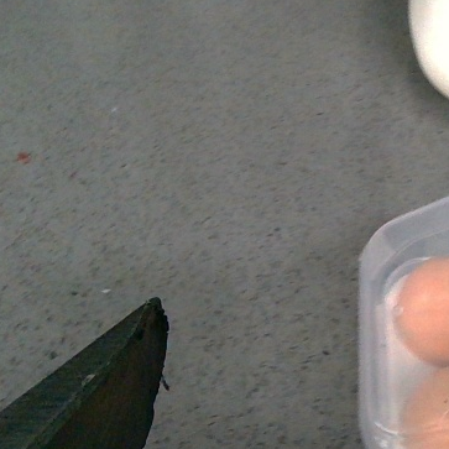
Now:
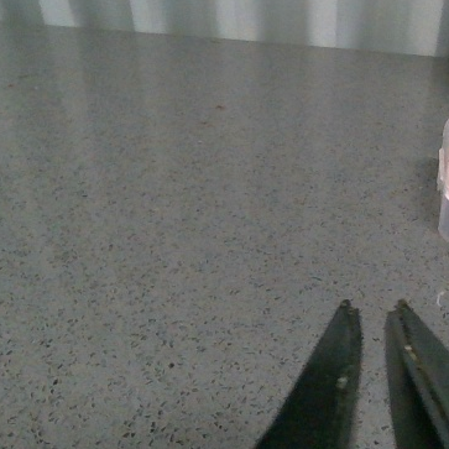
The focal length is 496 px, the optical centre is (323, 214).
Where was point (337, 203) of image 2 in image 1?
[205, 423]
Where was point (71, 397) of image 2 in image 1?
out of view
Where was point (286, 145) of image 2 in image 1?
[126, 249]
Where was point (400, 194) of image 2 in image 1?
[316, 373]
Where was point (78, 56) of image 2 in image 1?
out of view
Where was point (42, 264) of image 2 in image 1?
out of view
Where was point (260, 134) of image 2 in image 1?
[84, 224]
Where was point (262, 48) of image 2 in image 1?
out of view
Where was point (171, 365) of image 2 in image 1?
out of view
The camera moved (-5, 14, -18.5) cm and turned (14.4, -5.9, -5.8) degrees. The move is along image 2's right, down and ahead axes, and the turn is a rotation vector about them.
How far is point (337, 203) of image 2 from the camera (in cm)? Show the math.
In image 1: (205, 423)
Lens distortion: small
With the camera's turn undone = (205, 423) rotated by (-14.4, 5.9, 5.8) degrees = (215, 570)
Parallax in y = 570 - 203 = 367 px
Pixels from centre = 570 - 214 = 356 px
Depth = (focal length * move down - pixels from centre * move ahead) / parallax = (496 * 14 - 356 * (-18.5)) / 367 = (6944 - (-6586)) / 367 = 13530 / 367 = 36.9 cm
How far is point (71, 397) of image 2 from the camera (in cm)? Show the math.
In image 1: out of view, so can't triangulate
Depth: about 21.8 cm
